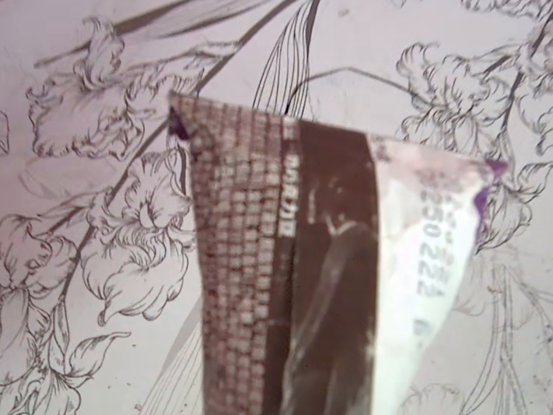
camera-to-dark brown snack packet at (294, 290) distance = 7.4 cm
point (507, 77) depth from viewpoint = 36.8 cm
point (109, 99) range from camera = 34.0 cm
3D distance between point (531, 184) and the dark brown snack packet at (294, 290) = 31.4 cm
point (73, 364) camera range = 28.3 cm
